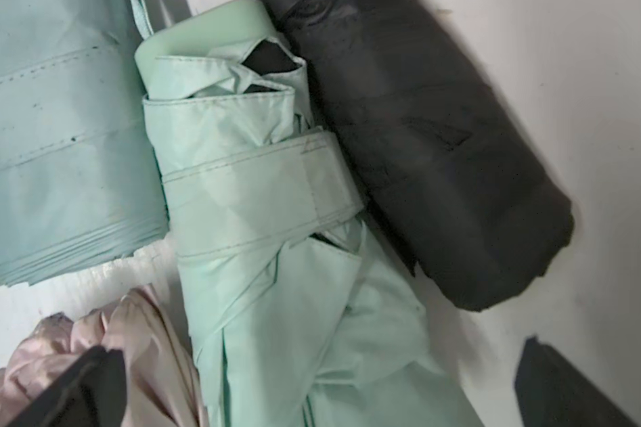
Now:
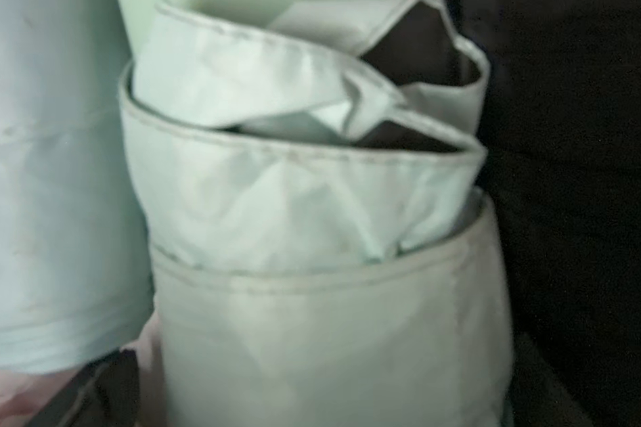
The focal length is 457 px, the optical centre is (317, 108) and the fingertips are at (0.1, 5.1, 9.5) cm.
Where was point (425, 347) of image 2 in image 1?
[291, 187]
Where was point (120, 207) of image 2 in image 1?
[148, 165]
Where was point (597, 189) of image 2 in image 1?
[370, 109]
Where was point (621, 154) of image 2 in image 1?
[376, 90]
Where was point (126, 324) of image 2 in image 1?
[157, 228]
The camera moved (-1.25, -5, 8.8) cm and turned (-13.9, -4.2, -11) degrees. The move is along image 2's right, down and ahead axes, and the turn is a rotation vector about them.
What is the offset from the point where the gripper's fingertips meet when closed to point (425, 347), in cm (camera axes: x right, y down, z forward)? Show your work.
Same point in image 1: (291, 187)
Lens distortion: small
Without the rotation = (291, 187) rotated by (13.9, 4.2, 11) degrees = (321, 73)
Parallax in y = 73 − 347 = -274 px
Pixels from centre = 73 − 108 = -35 px
Depth = (focal length × move down − pixels from centre × move ahead) / parallax = (457 × (-5) − (-35) × 8.8) / (-274) = (-2285 − (-308)) / (-274) = -1977 / (-274) = 7.2 cm
Right of the camera ≈ 1.7 cm
Down from the camera ≈ 3.5 cm
Offset = (right, down, depth) − fingertips = (1.7, 3.5, 7.2) − (0.1, 5.1, 9.5) = (1.6, -1.6, -2.3) cm
Would closing now pinch that exact spot? no
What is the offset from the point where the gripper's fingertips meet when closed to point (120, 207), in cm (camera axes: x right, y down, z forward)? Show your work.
Same point in image 1: (148, 165)
Lens distortion: small
Without the rotation = (148, 165) rotated by (13.9, 4.2, 11) degrees = (187, 24)
Parallax in y = 24 − 207 = -183 px
Pixels from centre = 24 − 108 = -84 px
Depth = (focal length × move down − pixels from centre × move ahead) / parallax = (457 × (-5) − (-84) × 8.8) / (-183) = (-2285 − (-739.2)) / (-183) = -1545.8 / (-183) = 8.4 cm
Right of the camera = (x − centre x) × depth / focal length = (120 − 317) × 8.4 / 457 = -3.6 cm
Down from the camera = (y − centre y) × depth / focal length = (207 − 108) × 8.4 / 457 = 1.8 cm
Offset = (right, down, depth) − fingertips = (-3.6, 1.8, 8.4) − (0.1, 5.1, 9.5) = (-3.7, -3.3, -1.1) cm
Would closing now pinch that exact spot? no
